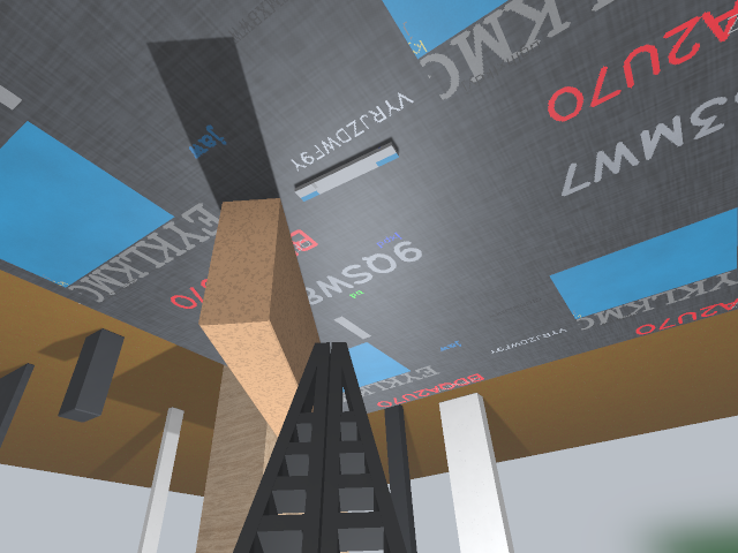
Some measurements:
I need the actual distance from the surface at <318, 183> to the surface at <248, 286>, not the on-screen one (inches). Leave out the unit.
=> 3
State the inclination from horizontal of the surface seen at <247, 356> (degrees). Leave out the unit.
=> 0
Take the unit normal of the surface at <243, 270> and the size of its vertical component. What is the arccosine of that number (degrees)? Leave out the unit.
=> 90
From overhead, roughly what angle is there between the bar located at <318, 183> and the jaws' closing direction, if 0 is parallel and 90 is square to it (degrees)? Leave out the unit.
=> 29
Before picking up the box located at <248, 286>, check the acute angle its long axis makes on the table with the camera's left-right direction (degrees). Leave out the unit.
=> 87
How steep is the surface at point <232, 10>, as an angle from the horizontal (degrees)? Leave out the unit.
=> 0
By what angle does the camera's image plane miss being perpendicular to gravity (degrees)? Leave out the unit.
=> 54
